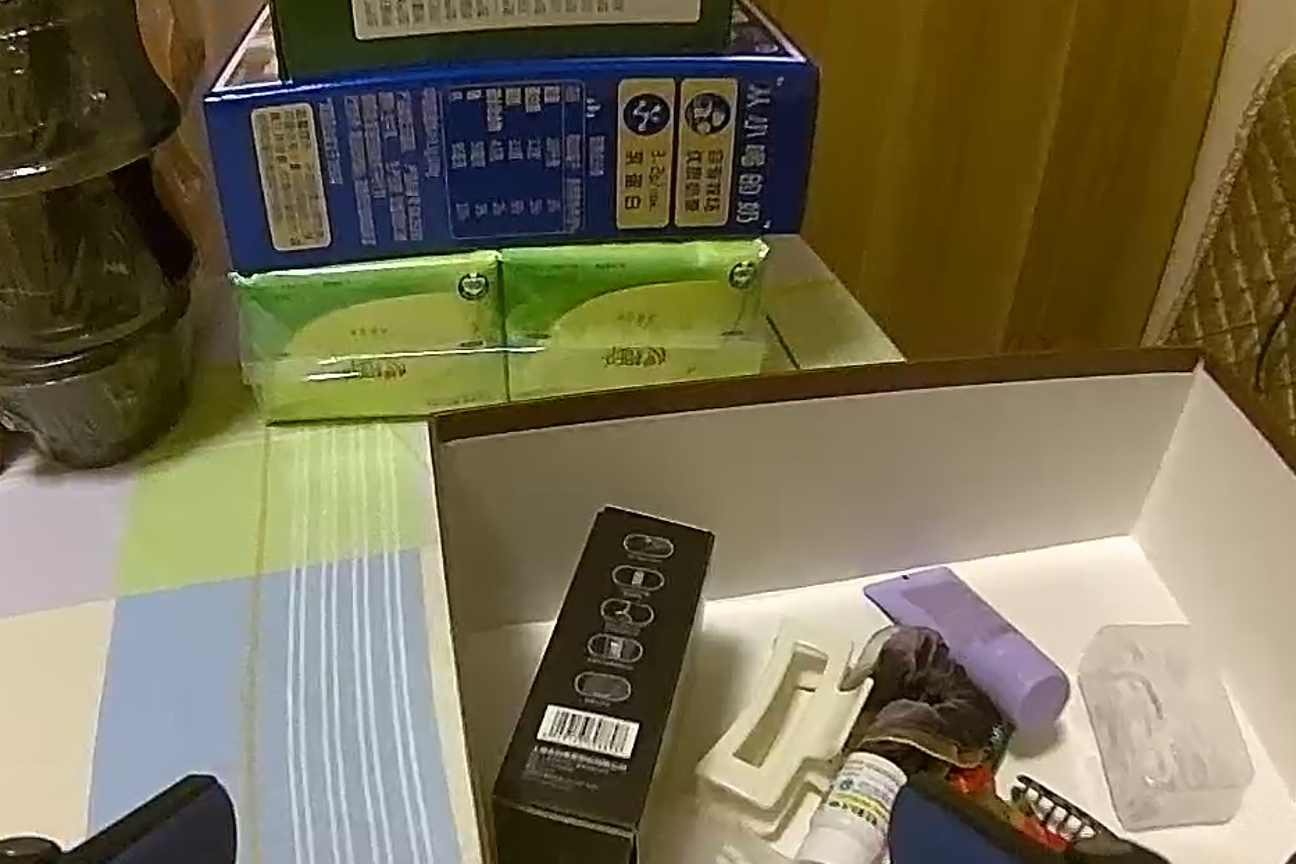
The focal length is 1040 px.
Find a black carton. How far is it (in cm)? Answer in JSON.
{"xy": [572, 782], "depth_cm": 28.9}
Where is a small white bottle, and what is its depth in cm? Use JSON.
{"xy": [850, 820], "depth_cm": 33.9}
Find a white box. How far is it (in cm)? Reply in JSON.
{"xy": [1113, 488], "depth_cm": 43.5}
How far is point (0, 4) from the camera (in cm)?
34.7
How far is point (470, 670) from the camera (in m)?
0.415
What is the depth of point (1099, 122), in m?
0.733
